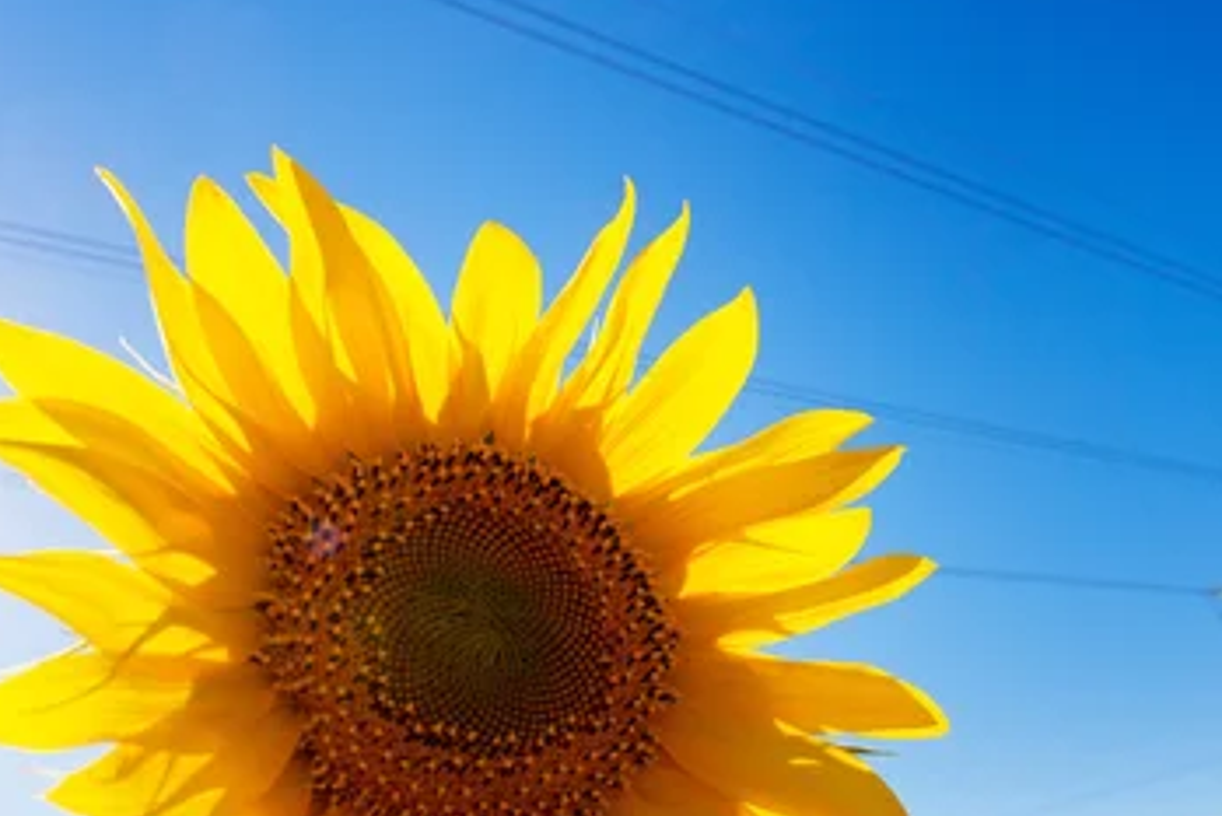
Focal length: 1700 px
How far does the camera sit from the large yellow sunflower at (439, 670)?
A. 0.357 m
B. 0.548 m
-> A.
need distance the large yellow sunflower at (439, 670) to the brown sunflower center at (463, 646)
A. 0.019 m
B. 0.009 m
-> B.
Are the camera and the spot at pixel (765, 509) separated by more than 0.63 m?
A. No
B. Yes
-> A.
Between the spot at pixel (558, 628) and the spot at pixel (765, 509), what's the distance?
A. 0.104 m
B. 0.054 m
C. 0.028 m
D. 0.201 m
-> B.
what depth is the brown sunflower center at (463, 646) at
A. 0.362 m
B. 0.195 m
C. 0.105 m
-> A.
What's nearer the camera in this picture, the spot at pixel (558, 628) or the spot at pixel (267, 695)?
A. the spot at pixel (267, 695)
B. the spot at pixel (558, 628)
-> A.
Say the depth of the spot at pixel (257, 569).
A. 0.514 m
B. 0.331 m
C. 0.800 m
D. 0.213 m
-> B.
